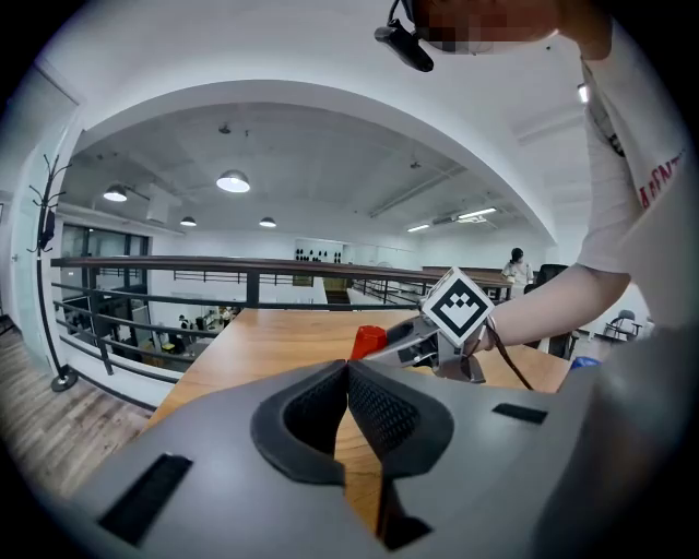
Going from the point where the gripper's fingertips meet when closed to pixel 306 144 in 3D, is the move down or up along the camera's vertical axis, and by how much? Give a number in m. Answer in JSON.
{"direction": "up", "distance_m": 2.733}

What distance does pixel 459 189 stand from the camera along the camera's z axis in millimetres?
3272

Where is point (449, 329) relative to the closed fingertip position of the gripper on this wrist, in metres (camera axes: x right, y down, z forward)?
(0.115, 0.005, 0.065)

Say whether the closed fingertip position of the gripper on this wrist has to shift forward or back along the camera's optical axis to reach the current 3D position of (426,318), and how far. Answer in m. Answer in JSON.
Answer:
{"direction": "forward", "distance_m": 0.106}

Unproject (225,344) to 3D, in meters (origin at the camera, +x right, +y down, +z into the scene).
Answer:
(-0.299, 0.158, 0.341)

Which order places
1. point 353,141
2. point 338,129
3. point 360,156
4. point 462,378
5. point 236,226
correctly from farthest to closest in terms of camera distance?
point 236,226 > point 360,156 > point 353,141 > point 338,129 > point 462,378

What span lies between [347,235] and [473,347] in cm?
584.4

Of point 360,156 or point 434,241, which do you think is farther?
point 434,241

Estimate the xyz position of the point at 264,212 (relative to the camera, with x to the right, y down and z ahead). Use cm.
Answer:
(-267.8, -225.8, 488.3)

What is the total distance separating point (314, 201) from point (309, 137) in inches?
105.21

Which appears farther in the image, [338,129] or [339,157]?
[339,157]

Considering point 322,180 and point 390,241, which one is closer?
point 322,180

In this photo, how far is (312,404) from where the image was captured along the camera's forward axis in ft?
0.233

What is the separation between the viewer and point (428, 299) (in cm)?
19.1

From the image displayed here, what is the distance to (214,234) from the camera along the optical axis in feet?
15.173

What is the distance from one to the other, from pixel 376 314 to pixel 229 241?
19.666ft

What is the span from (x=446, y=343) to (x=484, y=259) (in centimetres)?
541.1

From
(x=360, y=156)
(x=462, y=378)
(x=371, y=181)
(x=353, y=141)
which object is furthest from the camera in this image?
(x=371, y=181)

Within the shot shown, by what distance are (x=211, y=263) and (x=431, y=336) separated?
922 mm

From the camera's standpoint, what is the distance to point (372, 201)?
4842 millimetres

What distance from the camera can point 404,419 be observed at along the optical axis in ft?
0.187

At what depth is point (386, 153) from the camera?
275.6 centimetres

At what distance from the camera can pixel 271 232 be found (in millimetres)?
5260

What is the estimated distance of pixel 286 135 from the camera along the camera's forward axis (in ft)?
7.792

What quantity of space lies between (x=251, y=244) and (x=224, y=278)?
1581mm

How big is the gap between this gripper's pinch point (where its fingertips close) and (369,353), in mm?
142

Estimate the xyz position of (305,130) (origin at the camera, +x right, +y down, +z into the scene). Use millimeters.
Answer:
(-725, -2662, 2270)
